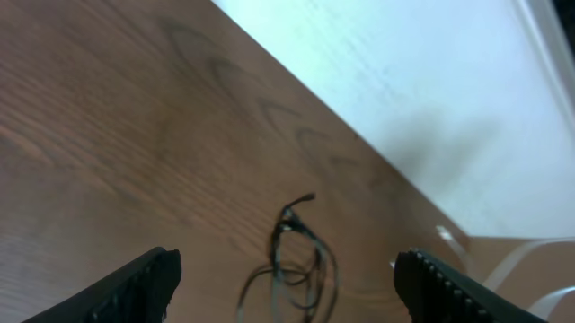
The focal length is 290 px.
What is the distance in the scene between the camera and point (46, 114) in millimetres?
335

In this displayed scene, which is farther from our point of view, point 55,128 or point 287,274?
point 287,274

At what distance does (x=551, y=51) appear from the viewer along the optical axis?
15.88 inches

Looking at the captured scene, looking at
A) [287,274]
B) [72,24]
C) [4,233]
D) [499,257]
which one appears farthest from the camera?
[499,257]

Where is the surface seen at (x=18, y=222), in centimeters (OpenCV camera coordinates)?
(-28.8, 6.4, 30.7)

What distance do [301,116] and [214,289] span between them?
1.151 ft

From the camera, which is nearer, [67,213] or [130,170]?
[67,213]

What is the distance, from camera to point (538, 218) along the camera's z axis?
77.7 centimetres

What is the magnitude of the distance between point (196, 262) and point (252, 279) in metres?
0.101

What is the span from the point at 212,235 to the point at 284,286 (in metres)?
0.163

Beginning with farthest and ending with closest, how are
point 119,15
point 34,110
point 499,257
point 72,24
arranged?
1. point 499,257
2. point 119,15
3. point 72,24
4. point 34,110

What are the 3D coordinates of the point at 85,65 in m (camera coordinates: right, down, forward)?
(-0.259, -0.123, 0.367)

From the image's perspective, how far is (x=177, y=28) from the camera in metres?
0.452

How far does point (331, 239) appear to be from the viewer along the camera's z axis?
589 millimetres

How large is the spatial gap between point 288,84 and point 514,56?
366mm

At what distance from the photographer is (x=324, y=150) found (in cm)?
61.7

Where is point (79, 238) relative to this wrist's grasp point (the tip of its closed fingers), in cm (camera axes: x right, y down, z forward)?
(-24.4, 5.6, 24.2)

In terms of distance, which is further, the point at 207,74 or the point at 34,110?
the point at 207,74

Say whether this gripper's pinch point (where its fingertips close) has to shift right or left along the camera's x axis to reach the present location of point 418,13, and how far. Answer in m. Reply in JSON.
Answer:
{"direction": "right", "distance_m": 0.181}

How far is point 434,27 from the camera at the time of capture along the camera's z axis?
416mm

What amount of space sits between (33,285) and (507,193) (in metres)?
0.914

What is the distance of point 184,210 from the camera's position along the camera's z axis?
1.371ft

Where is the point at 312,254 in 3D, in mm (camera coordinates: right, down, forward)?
(43, 175, 553)

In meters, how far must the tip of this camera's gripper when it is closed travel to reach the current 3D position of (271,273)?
0.426

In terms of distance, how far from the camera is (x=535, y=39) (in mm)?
393

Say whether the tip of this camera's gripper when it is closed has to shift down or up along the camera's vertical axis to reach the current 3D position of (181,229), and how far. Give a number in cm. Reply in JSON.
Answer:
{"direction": "down", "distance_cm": 6.2}

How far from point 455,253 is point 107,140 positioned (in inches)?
39.18
